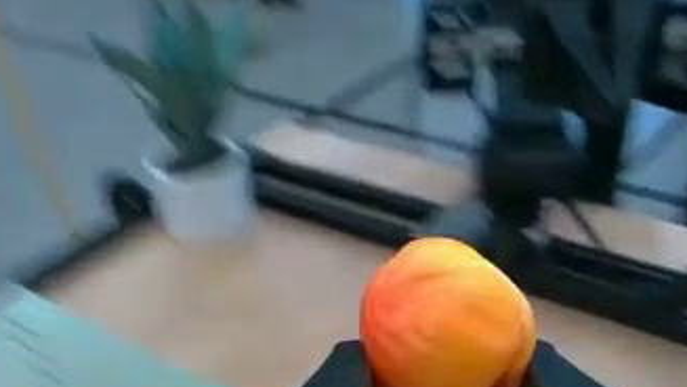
### how far away is pixel [648, 7] from the camera in this shot
Answer in mm. Number only.
341

### What's the as-the-crow-flies distance from pixel [608, 7] to pixel [509, 211]? Answer in mm. Number only.
276

### Find the depth of pixel [608, 7]. Answer in mm. Number only.
344

### Give me the range from the camera to pixel [461, 236]. Answer in mm. Number only.
620

### distance camera pixel [509, 211]
Answer in mm. Number only.
597

### How far are pixel [454, 360] and pixel [629, 3] from each other? Answer in mm. Number only.
303

### Not the pixel distance, the real one: how far is pixel [148, 171] from pixel [461, 236]? Answer in mm. Number only.
325

